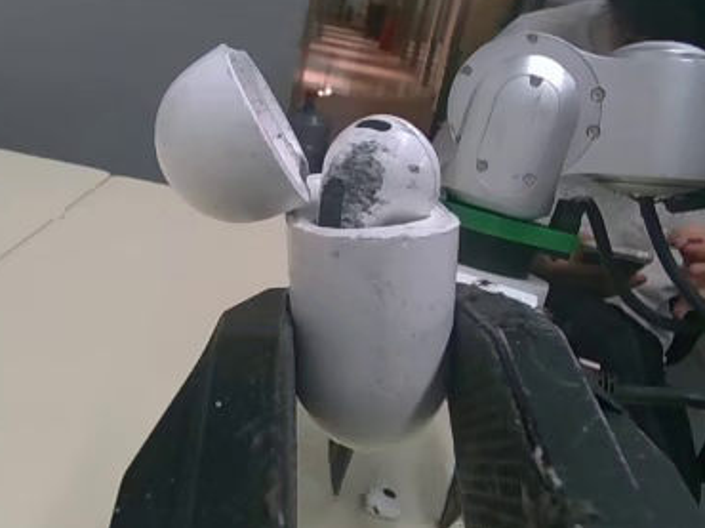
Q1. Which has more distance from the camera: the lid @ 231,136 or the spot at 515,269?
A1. The spot at 515,269

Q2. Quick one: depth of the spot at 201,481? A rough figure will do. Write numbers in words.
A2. Six centimetres

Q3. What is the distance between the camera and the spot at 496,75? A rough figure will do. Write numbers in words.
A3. Twenty-nine centimetres

